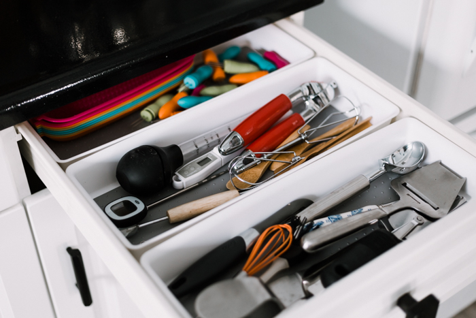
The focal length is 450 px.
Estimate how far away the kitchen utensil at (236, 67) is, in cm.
86.8
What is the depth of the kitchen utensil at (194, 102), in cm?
78.0
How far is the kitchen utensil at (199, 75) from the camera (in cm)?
83.3
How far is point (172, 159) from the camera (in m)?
0.646
